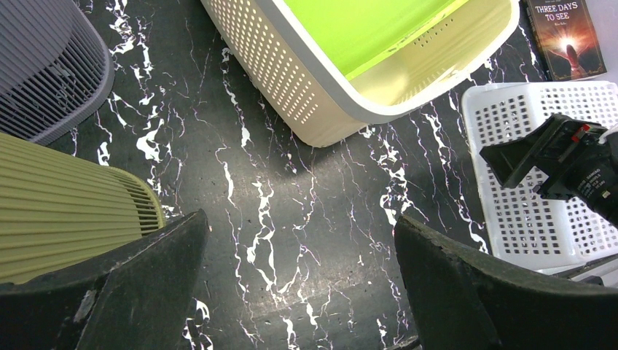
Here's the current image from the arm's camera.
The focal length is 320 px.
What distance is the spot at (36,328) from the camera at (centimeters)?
5.3 centimeters
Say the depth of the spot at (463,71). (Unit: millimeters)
317 millimeters
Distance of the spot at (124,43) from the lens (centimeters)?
41.7 centimeters
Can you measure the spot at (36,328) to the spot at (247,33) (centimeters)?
35.9 centimeters
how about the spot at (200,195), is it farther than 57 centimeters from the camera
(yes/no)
No
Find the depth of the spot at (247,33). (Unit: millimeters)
357 millimeters
